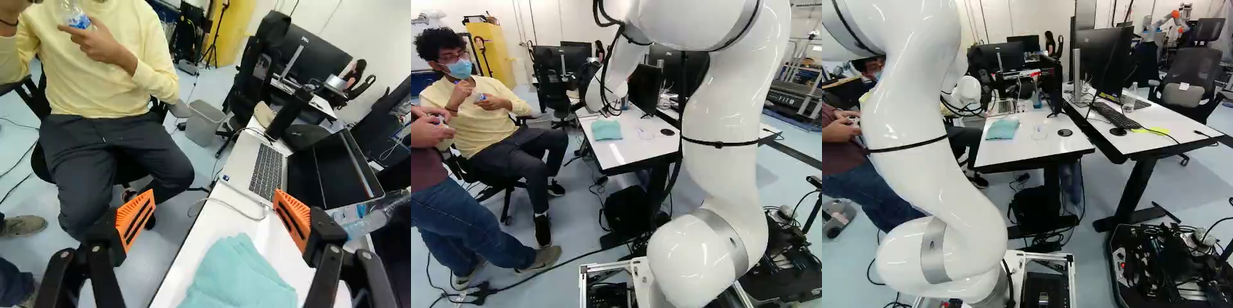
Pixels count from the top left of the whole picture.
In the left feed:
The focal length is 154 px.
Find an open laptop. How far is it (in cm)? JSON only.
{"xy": [269, 170], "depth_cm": 54.2}
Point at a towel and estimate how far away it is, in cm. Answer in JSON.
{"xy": [237, 276], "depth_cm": 28.6}
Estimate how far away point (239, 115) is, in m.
1.40
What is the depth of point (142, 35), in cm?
51.9
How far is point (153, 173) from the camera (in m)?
0.66
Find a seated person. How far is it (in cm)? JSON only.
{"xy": [106, 70], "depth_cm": 50.5}
